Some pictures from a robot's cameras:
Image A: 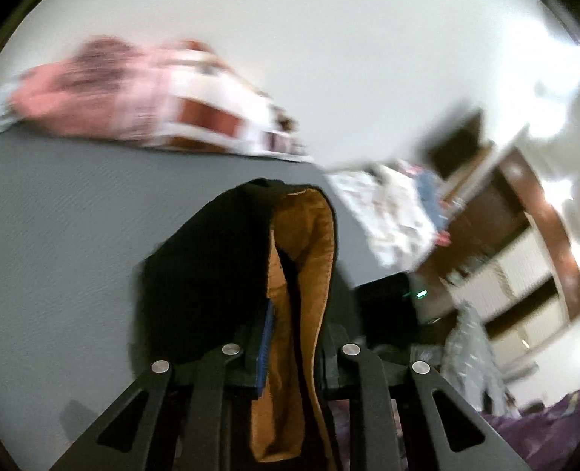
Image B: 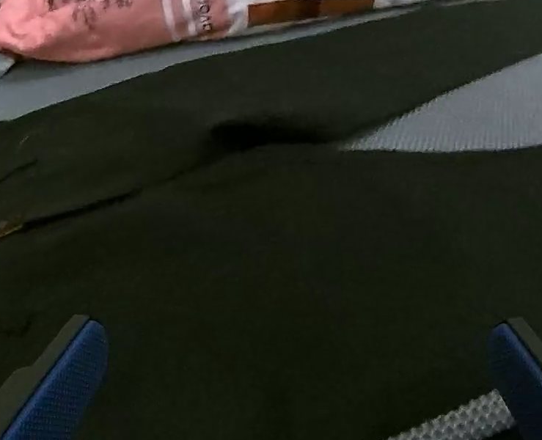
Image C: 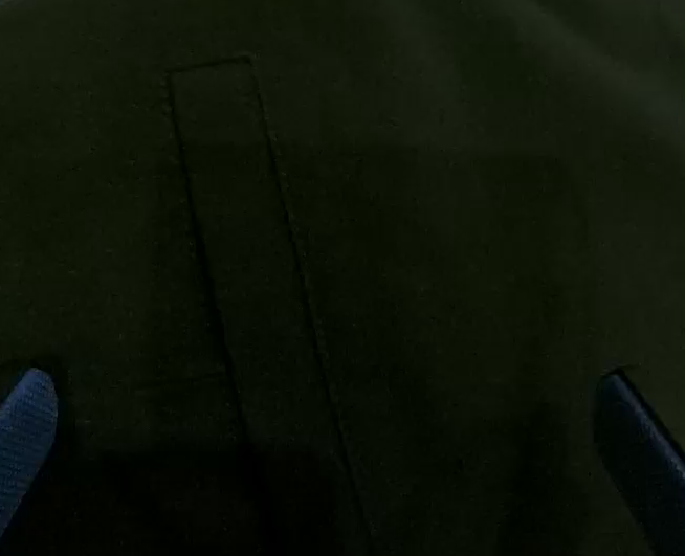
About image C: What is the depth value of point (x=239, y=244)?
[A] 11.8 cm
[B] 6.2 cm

A

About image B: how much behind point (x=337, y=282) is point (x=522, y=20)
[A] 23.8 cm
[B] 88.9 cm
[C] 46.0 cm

A

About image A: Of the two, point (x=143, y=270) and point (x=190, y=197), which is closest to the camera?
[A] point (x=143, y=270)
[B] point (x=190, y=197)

A

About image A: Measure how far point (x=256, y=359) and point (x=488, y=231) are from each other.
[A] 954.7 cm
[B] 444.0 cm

B

